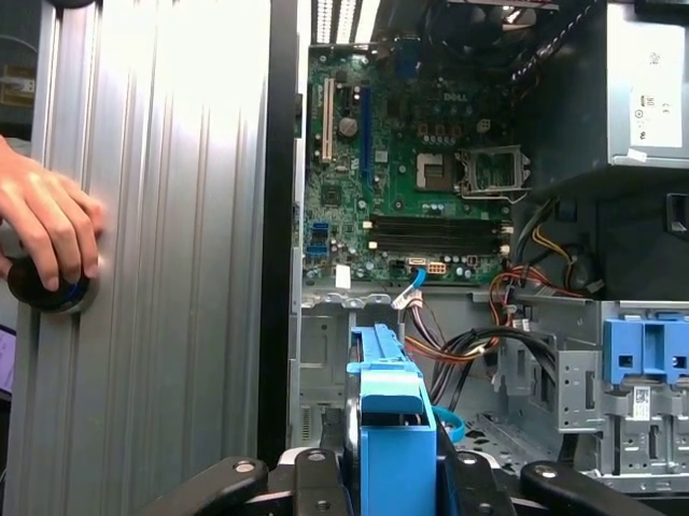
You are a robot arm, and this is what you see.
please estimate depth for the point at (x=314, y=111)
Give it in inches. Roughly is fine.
Approximately 17 inches
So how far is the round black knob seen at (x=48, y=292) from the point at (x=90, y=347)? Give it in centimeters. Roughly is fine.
Approximately 8 centimeters
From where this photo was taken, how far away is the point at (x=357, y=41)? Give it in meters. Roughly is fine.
Approximately 0.44 meters
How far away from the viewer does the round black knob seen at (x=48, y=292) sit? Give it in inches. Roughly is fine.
Approximately 15 inches
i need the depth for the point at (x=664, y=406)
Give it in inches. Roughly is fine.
Approximately 12 inches
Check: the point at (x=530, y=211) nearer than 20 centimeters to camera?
No
